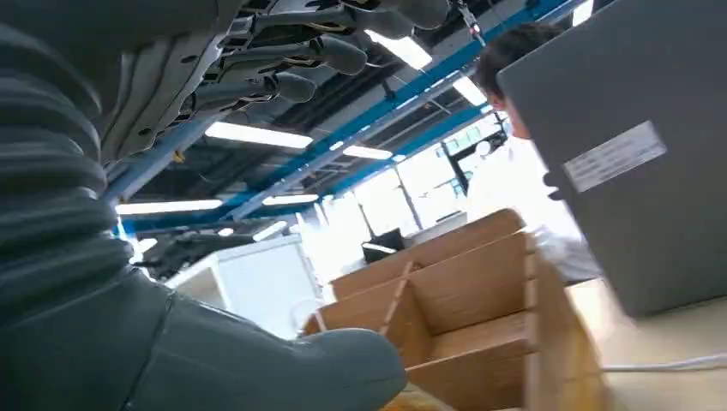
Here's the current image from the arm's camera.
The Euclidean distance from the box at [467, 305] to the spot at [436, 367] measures 0.10m.
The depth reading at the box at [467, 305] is 0.27m.
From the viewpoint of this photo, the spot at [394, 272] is 0.31m away.
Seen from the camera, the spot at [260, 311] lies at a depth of 0.57m.
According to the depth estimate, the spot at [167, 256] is 0.63m from the camera.
